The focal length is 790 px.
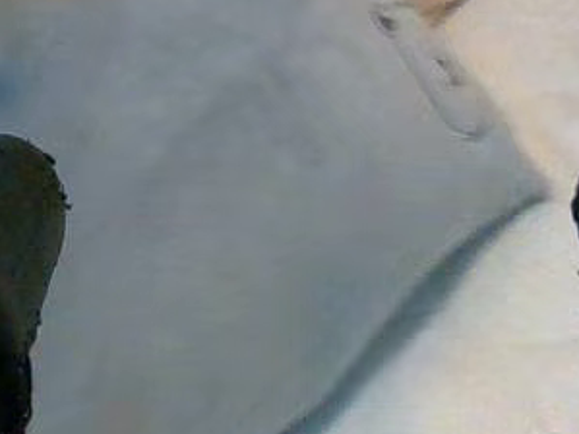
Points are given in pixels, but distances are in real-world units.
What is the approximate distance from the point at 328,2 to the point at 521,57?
0.319 metres

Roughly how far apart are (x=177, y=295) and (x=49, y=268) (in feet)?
0.555

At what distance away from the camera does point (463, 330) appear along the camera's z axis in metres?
0.393

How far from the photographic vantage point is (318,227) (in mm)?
313

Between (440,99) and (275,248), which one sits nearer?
(275,248)

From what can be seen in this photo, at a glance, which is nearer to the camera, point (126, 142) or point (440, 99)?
point (126, 142)

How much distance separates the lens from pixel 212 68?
29.7 cm

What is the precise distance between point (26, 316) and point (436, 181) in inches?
11.93

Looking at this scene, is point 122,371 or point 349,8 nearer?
point 122,371

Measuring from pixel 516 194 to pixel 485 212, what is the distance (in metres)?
0.036

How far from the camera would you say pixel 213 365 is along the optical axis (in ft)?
0.910

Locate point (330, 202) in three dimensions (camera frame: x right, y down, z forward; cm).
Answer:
(1.6, -0.7, 31.8)

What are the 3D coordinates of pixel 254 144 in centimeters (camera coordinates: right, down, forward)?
(-1.4, -2.8, 29.7)

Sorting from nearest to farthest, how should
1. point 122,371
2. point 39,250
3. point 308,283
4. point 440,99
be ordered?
point 39,250 < point 122,371 < point 308,283 < point 440,99

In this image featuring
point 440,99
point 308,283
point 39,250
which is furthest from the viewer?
point 440,99

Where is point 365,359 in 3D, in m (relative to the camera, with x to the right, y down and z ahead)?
(0.035, 0.065, 0.381)

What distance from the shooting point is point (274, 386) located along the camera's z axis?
303mm

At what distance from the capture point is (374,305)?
1.137 ft

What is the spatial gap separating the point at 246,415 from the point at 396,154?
0.424 ft

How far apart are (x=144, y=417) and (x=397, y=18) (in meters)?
0.225

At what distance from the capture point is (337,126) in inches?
12.83

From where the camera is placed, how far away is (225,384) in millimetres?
282

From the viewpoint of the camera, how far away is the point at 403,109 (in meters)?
0.356
